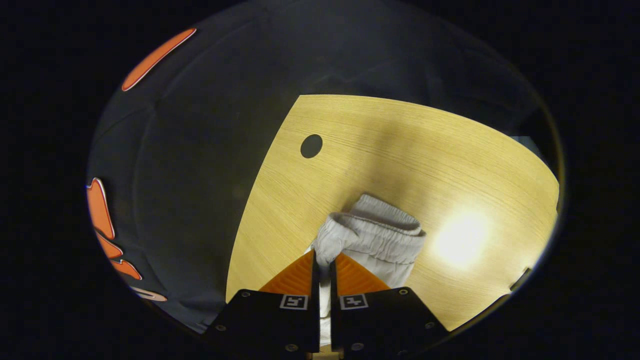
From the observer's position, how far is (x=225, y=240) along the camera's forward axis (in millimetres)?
403

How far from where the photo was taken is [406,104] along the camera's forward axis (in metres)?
0.237

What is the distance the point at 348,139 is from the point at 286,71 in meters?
0.290

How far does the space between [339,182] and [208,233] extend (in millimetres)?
394

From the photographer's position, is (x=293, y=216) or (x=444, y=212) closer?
(x=444, y=212)

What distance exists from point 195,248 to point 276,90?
1.838ft

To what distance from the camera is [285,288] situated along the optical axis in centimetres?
7.6

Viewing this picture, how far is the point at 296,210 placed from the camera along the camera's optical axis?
0.313m

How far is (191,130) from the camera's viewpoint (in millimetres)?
238

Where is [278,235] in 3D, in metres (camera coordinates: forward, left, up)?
(0.325, 0.094, -0.127)

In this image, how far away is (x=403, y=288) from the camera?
0.062 m

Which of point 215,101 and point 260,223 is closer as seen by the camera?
point 215,101

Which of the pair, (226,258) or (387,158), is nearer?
(387,158)

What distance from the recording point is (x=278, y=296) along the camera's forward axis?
0.208 feet

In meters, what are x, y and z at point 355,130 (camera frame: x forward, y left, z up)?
(0.284, -0.065, 0.114)

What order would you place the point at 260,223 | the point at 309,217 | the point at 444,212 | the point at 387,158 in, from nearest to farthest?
the point at 444,212 → the point at 387,158 → the point at 309,217 → the point at 260,223

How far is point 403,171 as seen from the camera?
21.6cm

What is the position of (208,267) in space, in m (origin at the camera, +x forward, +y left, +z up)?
(0.368, 0.381, -0.319)

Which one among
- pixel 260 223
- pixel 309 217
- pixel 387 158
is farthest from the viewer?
pixel 260 223

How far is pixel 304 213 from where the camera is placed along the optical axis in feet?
0.985

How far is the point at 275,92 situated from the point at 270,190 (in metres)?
0.297

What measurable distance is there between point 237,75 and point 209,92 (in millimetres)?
78

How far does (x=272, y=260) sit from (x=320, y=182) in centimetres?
23.0
